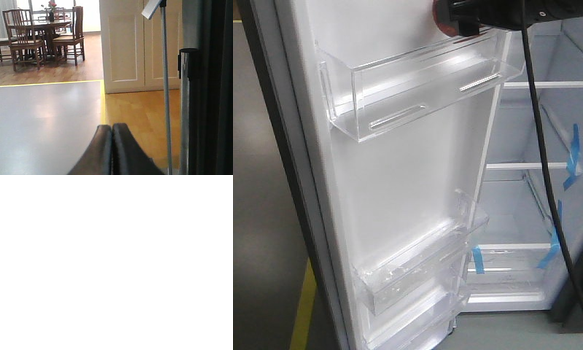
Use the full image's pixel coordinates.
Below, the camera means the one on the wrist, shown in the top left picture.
Where along the depth axis is the spot at pixel (x=103, y=90), counting from the camera, in meters? Round it. Number only.
3.1

Looking at this photo, is the spot at pixel (x=39, y=120) or the spot at pixel (x=127, y=148) farther from where the picture was taken?
spot at pixel (x=39, y=120)

If you measured straight from the spot at pixel (x=127, y=148) to the spot at pixel (x=103, y=90) with a ruler, what would you get, in meters? Round it. Number only.
3.0

Please estimate how far the spot at pixel (x=147, y=39) lies from the spot at pixel (x=122, y=154). In meters, please. Round it. Number only.
2.8

When you look at this picture and think about how far things are from the camera, which would you say is nearer, the spot at pixel (x=147, y=39) or the spot at pixel (x=122, y=154)?
spot at pixel (x=122, y=154)

How long would a straight line from the spot at pixel (x=150, y=124) to the spot at pixel (x=39, y=120) be, in meters? Round it. Number only.
1.0

Which lies at the greater depth: the spot at pixel (x=150, y=124) or the spot at pixel (x=126, y=168)?
spot at pixel (x=150, y=124)

